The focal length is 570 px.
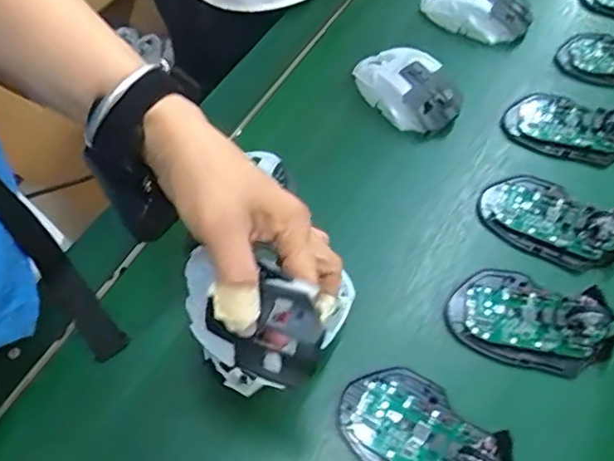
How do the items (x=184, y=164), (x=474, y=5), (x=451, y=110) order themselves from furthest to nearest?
(x=474, y=5), (x=451, y=110), (x=184, y=164)

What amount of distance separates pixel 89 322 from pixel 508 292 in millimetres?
318

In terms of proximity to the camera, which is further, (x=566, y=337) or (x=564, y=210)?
(x=564, y=210)

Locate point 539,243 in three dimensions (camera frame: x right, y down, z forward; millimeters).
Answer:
(188, 11, 466)

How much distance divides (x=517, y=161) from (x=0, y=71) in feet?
1.358

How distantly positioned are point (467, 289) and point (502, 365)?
61mm

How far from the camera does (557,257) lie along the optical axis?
18.14 inches

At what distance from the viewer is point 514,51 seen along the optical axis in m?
0.599

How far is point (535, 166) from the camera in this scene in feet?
1.674

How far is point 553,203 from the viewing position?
0.480m

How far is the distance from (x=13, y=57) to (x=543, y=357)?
39.1 centimetres

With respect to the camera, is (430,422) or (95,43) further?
(430,422)

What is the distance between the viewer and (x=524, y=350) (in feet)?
1.365

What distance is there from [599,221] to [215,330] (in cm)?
32.1

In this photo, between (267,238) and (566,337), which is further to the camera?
(566,337)

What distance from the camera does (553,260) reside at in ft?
1.508

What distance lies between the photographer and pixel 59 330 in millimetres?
431

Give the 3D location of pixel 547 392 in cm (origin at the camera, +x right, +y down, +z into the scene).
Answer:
(17.0, 11.4, 40.8)

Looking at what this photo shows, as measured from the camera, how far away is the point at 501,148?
20.89 inches

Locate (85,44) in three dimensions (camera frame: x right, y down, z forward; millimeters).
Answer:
(-119, -100, 306)

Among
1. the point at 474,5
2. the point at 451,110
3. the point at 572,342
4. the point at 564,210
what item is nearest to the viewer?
the point at 572,342

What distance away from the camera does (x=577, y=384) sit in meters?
0.406

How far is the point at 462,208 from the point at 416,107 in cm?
10.6
